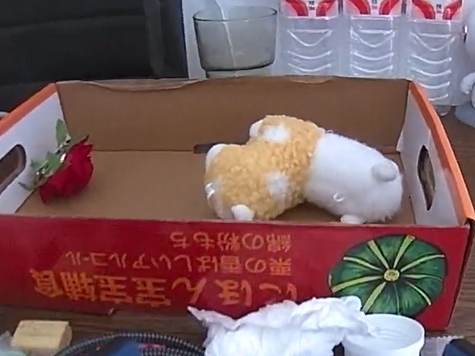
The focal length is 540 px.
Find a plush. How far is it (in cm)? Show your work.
Location: (292, 163)
Edges: (206, 167), (400, 171)
Apparent size = sqrt((400 - 206)^2 + (171 - 167)^2) = 194 px
Actual size: about 12.7 cm
Depth = focal length * actual size / apparent size = 540 * 12.7 / 194 = 35.4 cm
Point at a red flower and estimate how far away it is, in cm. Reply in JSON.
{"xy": [76, 169], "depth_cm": 39.3}
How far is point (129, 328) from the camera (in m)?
0.288
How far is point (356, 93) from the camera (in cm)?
44.4
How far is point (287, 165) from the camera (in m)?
0.358
